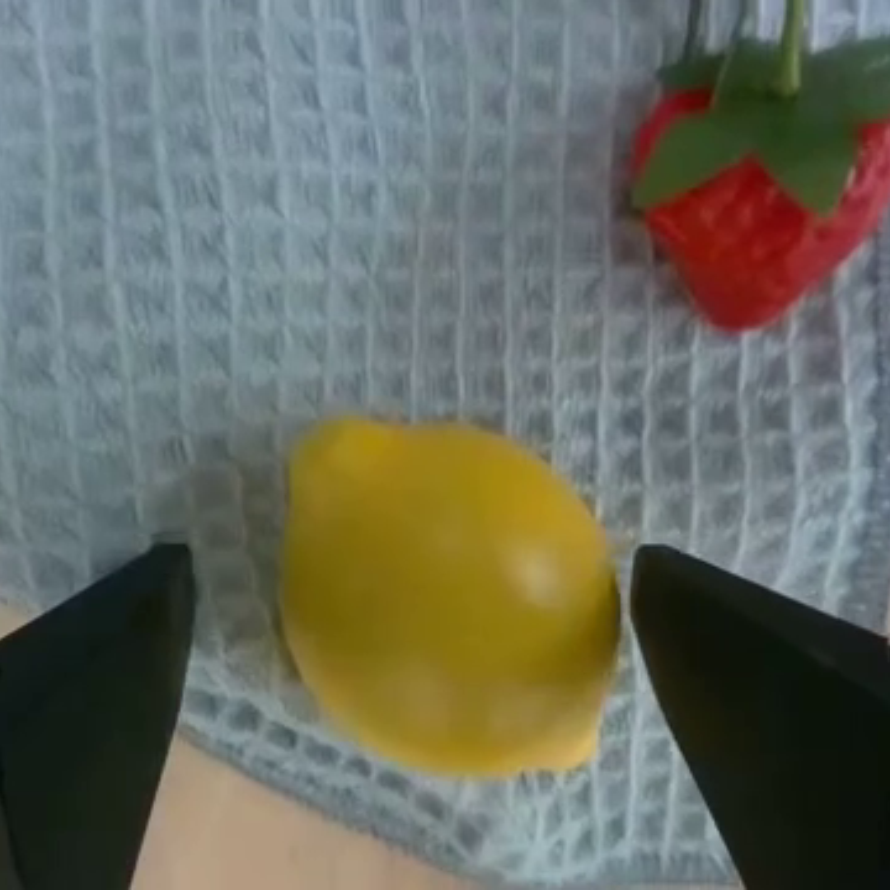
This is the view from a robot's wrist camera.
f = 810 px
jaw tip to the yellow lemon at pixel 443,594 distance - 1.5 cm
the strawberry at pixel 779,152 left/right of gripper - right
